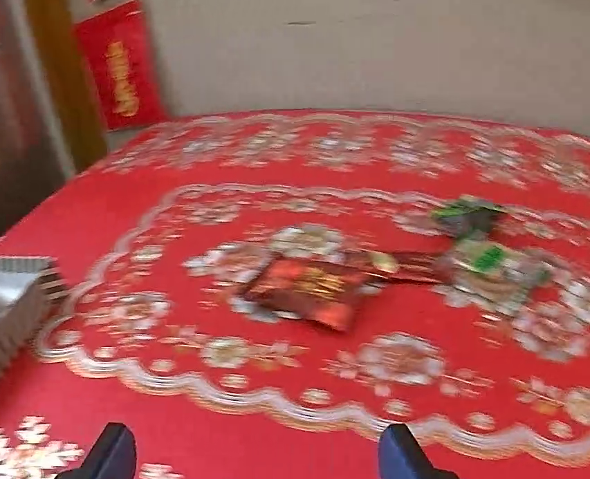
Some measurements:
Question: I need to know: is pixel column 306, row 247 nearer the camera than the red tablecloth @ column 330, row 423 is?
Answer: no

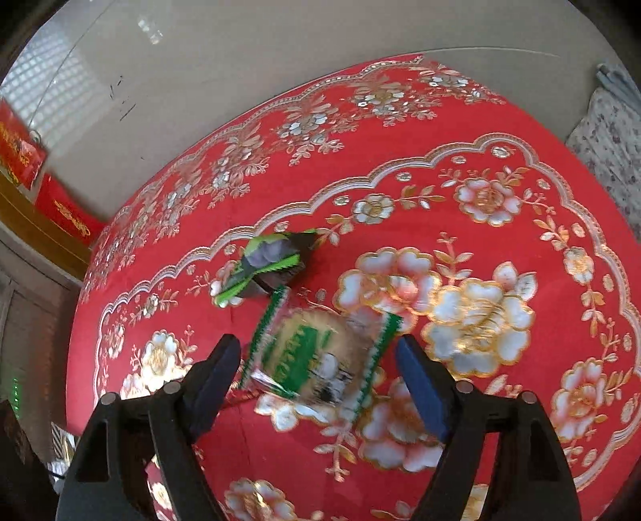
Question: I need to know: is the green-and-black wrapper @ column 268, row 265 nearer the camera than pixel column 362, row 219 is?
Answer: yes

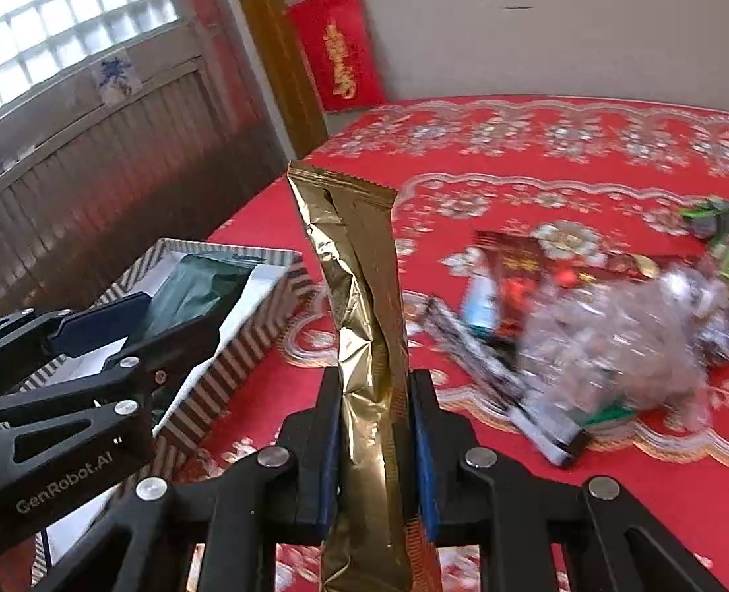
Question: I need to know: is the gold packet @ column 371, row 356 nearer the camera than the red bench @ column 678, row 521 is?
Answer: yes

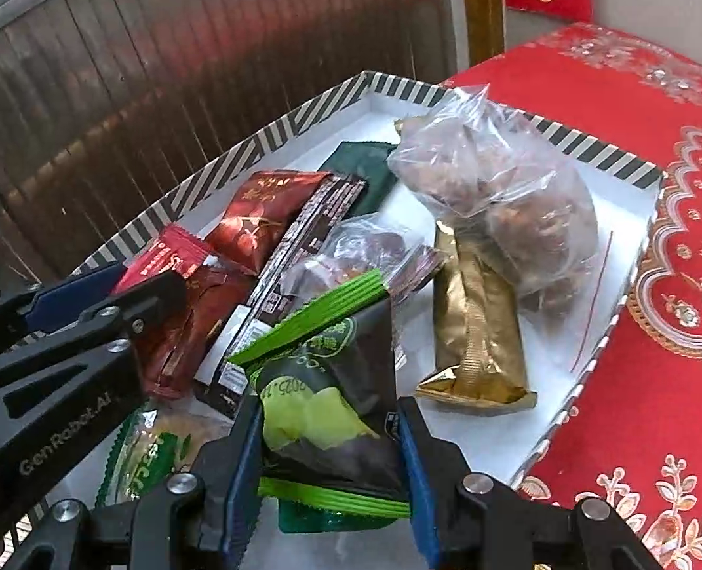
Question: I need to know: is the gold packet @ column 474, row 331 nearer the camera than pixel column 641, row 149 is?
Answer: yes

